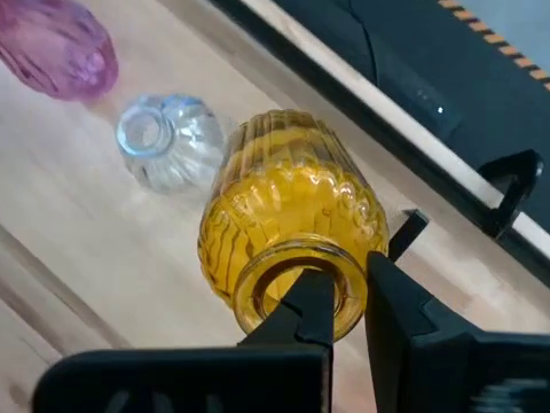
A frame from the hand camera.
Distance from camera: which is greater, the spot at (x=535, y=228) or the pink vase near (x=50, y=46)? Answer in a sentence. -> The spot at (x=535, y=228) is further away.
Please tell me the depth of the spot at (x=389, y=350) as seen from the camera. Answer in a sentence. -> That's 67 millimetres.
Tell me if the yellow vase near (x=292, y=224) is farther away than the spot at (x=14, y=123). Write 1 for yes and 0 for no. -> 0
Find the depth of the spot at (x=375, y=275). Tell me briefly. -> About 86 millimetres.
When you look at this photo, can you tell me which of the two, the spot at (x=92, y=342) or the spot at (x=217, y=325), is positioned farther away from the camera that took it? Answer in a sentence. -> The spot at (x=92, y=342) lies farther out.
Tell me the distance between the camera and the spot at (x=130, y=181). Tell me briefly. -> Around 277 millimetres.
Compute the norm of the vector from the pink vase near (x=50, y=46) to the spot at (x=130, y=181). Tell me briefly. -> approx 94 millimetres
How far is it from the yellow vase near (x=292, y=224) over to the spot at (x=535, y=228)? Answer in a sentence. -> That's roughly 375 millimetres.
